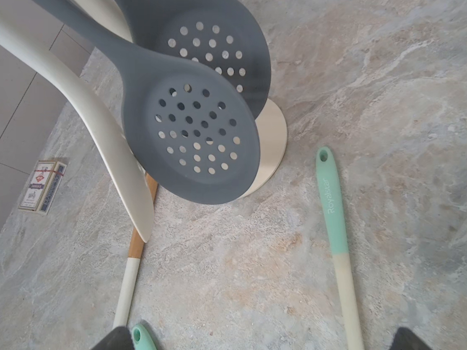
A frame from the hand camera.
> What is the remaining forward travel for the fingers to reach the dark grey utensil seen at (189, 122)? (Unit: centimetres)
12.7
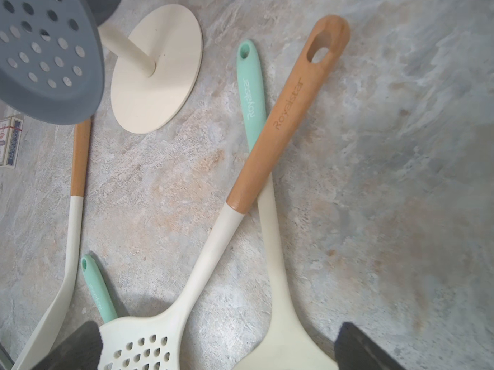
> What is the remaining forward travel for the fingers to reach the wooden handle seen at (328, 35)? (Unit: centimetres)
10.5
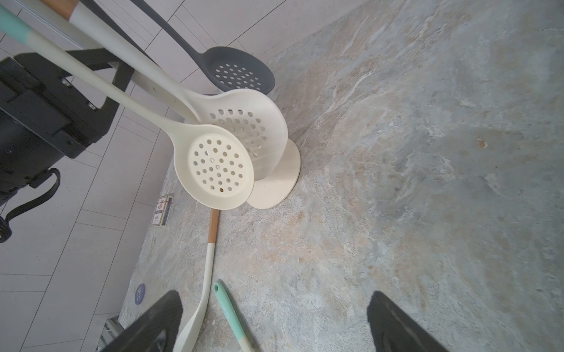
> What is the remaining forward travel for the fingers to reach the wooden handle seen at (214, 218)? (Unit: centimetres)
29.6
